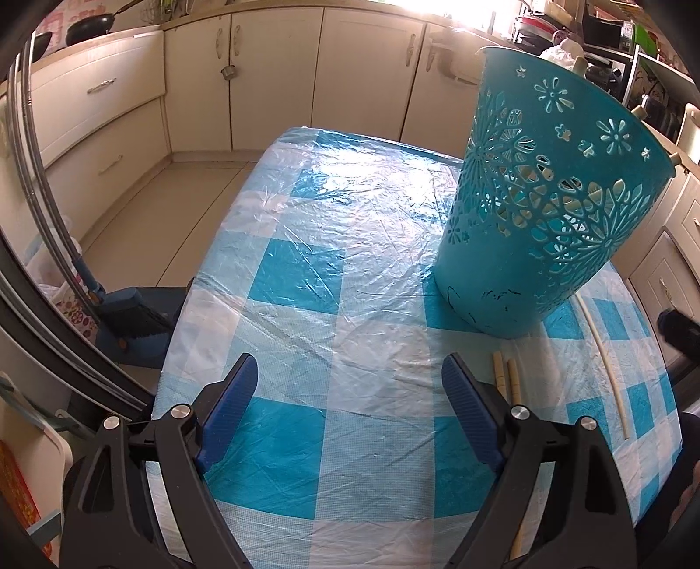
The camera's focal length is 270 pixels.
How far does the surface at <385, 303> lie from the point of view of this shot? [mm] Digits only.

166

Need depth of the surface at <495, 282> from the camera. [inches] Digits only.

5.3

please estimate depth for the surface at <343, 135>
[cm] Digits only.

32.4

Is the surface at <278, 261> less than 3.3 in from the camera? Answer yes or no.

no

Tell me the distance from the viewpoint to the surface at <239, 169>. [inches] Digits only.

42.3

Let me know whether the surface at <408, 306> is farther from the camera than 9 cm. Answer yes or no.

yes

